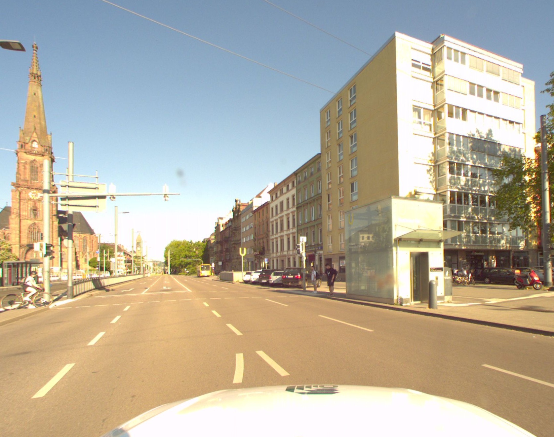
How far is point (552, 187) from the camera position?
68.4 feet

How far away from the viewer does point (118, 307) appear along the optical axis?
541 inches

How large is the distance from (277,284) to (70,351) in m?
22.1

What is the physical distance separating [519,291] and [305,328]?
14261 mm

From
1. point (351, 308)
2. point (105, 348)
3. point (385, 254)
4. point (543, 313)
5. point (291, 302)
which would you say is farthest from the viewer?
point (291, 302)

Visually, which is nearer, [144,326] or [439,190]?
[144,326]

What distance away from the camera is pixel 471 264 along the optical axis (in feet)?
99.7

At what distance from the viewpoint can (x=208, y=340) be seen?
6.74 metres

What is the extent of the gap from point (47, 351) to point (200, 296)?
441 inches

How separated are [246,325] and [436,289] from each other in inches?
340

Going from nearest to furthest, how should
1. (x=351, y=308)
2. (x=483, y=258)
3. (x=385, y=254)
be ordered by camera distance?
(x=351, y=308)
(x=385, y=254)
(x=483, y=258)

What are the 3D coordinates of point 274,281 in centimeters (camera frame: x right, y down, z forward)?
(-17, 548, 2792)

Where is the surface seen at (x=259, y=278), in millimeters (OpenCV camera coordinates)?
(-1800, 6440, 34118)

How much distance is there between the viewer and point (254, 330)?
7.50m

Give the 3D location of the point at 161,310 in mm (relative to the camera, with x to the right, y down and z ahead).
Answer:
(-4249, 3428, 12077)

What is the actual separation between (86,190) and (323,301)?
13559 millimetres

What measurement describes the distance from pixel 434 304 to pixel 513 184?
16984 millimetres

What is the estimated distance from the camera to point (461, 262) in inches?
1183

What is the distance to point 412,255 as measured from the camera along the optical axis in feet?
42.5

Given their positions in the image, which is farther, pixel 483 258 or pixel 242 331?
pixel 483 258

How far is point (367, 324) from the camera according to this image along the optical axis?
8.04 m

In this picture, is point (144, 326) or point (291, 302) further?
point (291, 302)

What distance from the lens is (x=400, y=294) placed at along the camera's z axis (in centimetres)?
1193
